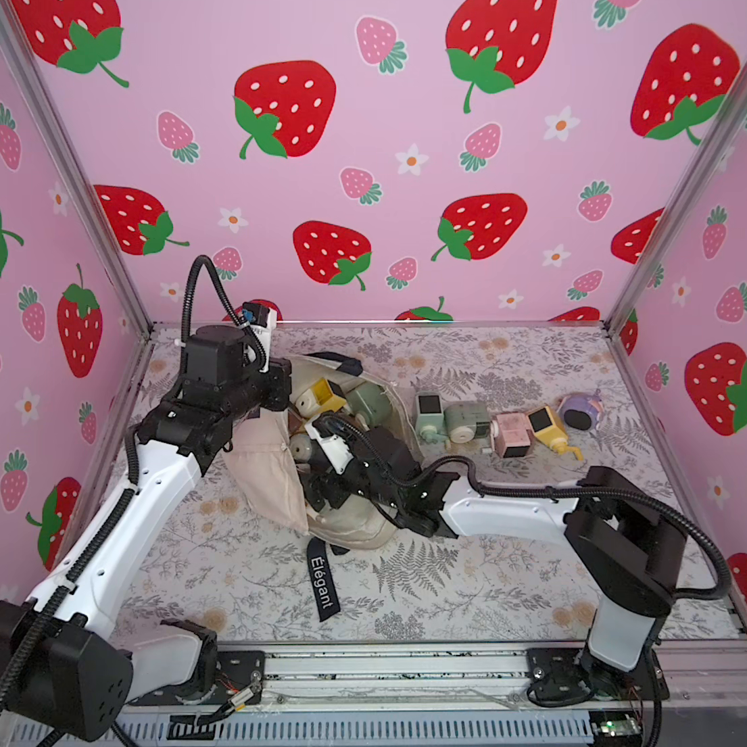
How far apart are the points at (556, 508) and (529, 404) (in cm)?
59.8
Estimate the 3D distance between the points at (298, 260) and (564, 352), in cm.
66.8
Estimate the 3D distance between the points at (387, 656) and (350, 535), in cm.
19.2
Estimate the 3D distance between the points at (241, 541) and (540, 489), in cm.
56.1
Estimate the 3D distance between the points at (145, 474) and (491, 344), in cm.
91.2
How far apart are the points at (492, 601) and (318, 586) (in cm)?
29.6
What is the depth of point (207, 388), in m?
0.569
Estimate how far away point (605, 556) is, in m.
0.460
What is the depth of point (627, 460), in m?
0.998
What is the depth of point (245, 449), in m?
0.847
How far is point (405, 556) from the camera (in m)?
0.875
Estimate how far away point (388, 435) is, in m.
0.673
